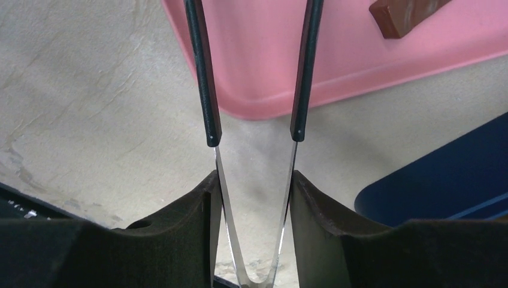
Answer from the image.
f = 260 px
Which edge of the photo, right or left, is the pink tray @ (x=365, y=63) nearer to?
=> right
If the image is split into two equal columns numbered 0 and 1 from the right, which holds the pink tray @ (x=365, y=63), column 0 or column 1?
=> column 0
